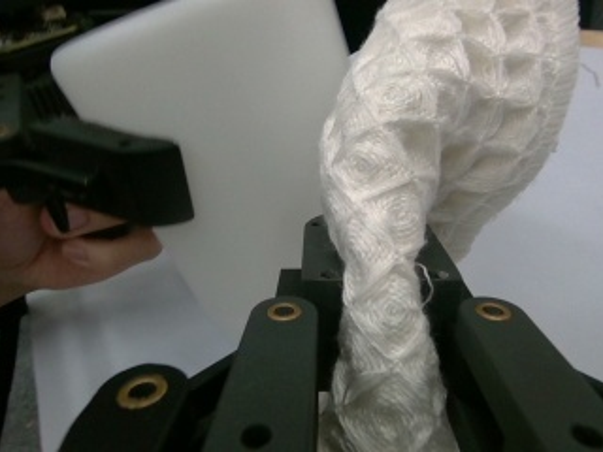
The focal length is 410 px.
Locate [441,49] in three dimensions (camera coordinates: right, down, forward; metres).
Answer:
(0.026, -0.033, 0.075)

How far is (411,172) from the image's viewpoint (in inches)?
2.92

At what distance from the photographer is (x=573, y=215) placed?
217 millimetres

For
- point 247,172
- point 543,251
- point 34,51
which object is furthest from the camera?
point 543,251

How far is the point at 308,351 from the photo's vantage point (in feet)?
0.202

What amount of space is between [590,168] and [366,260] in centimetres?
24.2

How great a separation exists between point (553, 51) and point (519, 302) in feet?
0.459

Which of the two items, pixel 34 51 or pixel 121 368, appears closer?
pixel 34 51

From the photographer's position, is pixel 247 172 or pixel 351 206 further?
pixel 247 172

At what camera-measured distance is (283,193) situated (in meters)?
0.128

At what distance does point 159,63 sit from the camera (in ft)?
0.336

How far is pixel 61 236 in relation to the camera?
18.9cm

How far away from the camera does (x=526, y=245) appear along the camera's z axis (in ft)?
0.695

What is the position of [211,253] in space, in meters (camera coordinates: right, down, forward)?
(-0.028, 0.009, 0.134)

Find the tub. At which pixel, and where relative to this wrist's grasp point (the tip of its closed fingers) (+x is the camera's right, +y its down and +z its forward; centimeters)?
(236,113), offset (-3.5, -3.7, 0.2)

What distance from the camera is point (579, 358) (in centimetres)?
16.1

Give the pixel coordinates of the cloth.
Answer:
(441, 159)

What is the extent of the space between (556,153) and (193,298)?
0.254 meters

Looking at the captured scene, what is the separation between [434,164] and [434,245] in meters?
0.020
